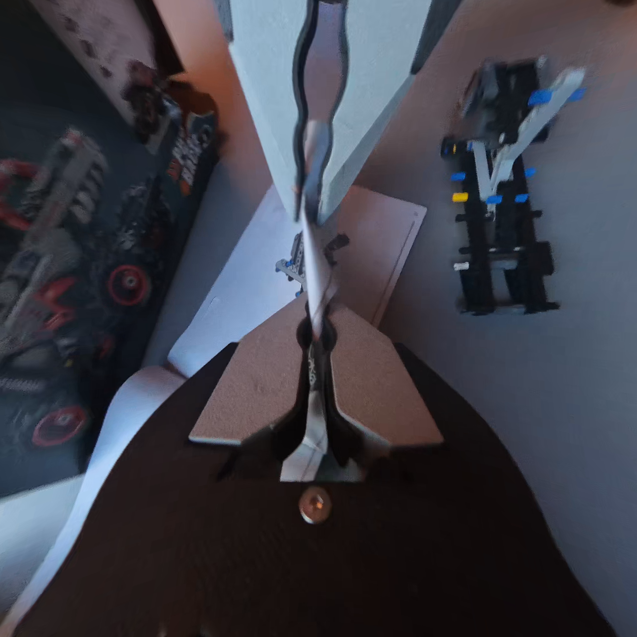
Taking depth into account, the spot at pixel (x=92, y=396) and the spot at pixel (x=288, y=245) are 0.162 meters apart.
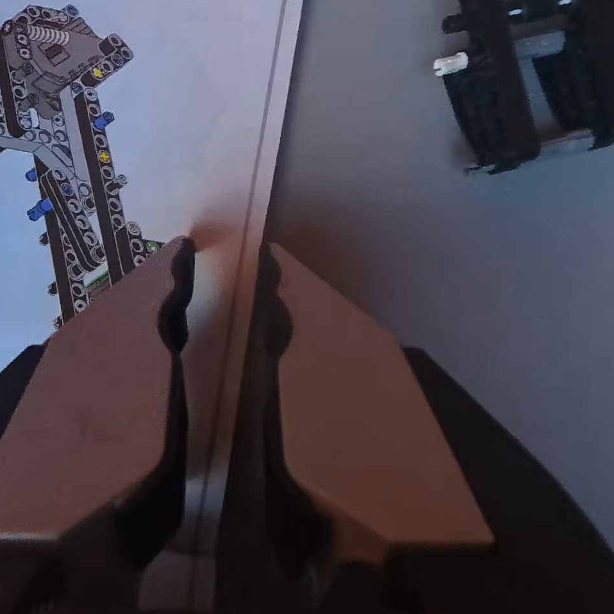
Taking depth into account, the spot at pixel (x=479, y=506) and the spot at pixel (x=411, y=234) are 0.108 meters apart.
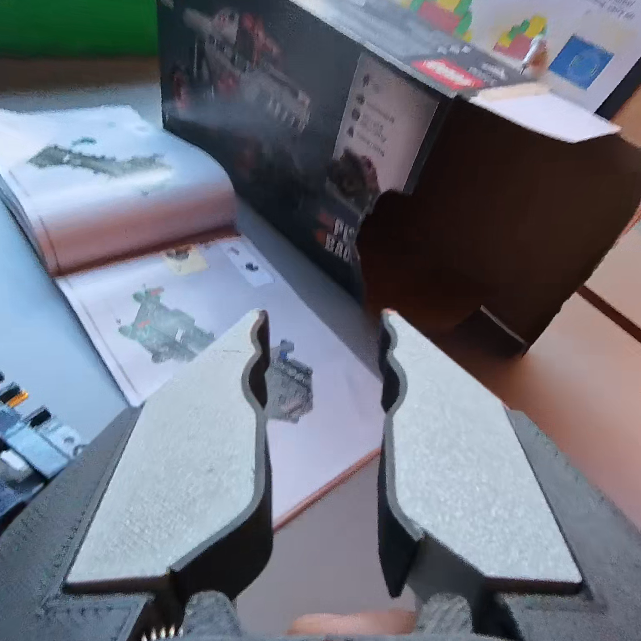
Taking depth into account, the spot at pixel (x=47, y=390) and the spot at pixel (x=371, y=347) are 0.183 meters apart.
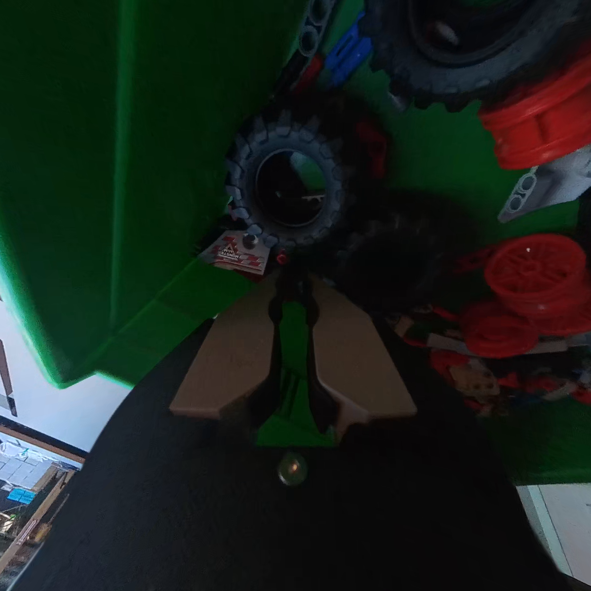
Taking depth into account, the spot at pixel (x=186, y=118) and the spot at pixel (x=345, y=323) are 0.080 meters apart.
